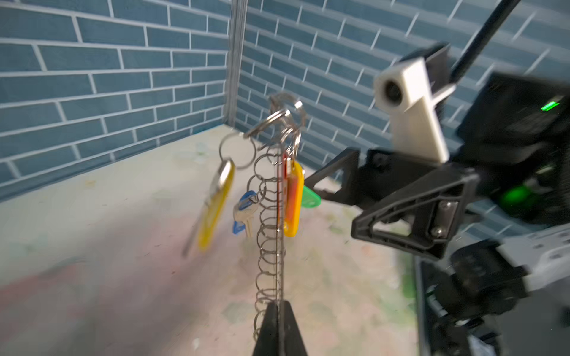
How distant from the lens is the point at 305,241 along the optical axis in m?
0.43

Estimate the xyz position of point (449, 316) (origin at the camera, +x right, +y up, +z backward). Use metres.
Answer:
(0.306, -0.201, -0.353)

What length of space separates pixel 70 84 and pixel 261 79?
1.601 feet

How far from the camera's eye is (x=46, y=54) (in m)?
0.33

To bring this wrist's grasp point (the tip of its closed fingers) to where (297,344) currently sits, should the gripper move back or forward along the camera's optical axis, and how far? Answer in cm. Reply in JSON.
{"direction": "back", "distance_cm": 2.7}

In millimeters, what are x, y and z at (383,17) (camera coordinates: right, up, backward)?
(253, 394, -476)

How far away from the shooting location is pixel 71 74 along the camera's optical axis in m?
0.36

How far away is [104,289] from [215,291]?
0.491 feet

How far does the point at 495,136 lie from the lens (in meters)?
0.16

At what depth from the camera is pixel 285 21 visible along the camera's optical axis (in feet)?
1.89

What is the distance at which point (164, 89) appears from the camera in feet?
1.72

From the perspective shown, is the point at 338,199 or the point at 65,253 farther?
the point at 65,253

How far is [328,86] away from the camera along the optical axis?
1.959 feet

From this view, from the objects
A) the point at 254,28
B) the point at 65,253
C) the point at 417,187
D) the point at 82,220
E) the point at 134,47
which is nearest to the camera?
the point at 417,187

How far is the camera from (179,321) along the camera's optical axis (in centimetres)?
27.4

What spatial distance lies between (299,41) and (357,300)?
64.2 centimetres

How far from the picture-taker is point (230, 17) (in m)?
0.61

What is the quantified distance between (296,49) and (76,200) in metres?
0.63

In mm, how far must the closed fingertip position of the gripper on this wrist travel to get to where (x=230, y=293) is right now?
252

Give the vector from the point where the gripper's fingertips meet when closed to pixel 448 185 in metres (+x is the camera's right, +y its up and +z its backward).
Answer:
(0.114, 0.057, -0.037)

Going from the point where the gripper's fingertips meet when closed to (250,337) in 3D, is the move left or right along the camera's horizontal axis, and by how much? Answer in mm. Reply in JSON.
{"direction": "left", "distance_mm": 37}

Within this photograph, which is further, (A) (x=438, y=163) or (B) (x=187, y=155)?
(B) (x=187, y=155)

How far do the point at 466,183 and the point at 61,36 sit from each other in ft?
1.88

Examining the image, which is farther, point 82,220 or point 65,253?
point 82,220

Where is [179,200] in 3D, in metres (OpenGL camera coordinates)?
(-0.206, -0.011, -0.420)

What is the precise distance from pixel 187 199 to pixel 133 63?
30.5cm

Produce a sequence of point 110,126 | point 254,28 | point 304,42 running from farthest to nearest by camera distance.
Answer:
point 254,28, point 304,42, point 110,126
